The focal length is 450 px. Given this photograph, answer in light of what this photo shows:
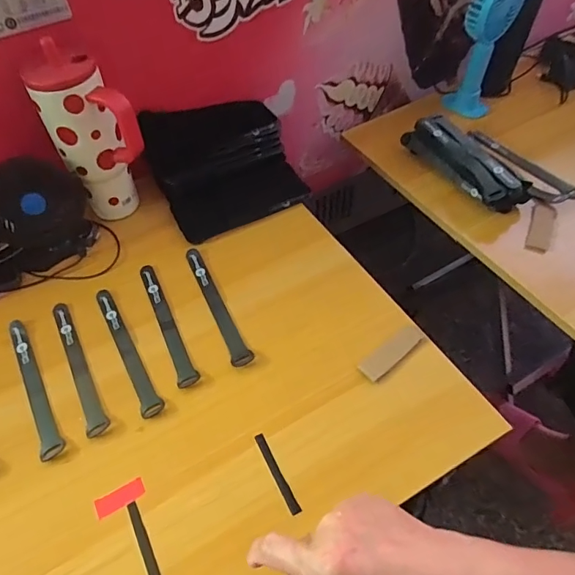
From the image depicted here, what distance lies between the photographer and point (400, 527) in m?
0.28

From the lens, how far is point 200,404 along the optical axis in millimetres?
481

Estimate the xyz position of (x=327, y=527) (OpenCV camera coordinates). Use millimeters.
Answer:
(25, 155, 284)

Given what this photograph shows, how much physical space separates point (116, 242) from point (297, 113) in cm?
39.3

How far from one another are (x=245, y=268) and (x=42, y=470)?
329mm

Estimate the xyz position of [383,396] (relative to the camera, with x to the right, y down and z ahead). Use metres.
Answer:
(0.103, 0.119, 0.488)

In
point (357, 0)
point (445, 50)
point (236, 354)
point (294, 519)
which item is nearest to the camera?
point (294, 519)

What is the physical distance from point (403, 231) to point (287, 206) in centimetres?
63.3

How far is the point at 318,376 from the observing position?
0.50 meters

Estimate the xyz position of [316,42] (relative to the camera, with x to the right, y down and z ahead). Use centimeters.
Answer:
(4.3, -38.4, 72.3)

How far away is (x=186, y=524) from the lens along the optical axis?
410 mm

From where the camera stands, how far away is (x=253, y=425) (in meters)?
0.47

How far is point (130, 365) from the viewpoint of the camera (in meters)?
0.51

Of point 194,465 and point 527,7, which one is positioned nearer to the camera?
point 194,465

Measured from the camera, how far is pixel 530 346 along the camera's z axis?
1.20m

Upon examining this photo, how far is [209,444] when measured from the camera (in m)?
0.46

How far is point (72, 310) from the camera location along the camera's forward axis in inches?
22.10

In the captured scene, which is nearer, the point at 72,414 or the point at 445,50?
the point at 72,414

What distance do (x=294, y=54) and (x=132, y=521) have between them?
2.237 ft

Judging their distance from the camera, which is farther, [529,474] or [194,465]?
[529,474]

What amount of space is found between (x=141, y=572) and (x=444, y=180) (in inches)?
26.14

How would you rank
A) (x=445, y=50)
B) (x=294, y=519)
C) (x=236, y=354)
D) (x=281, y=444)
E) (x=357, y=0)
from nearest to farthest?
(x=294, y=519), (x=281, y=444), (x=236, y=354), (x=357, y=0), (x=445, y=50)

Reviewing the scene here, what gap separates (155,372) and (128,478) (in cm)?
11.8
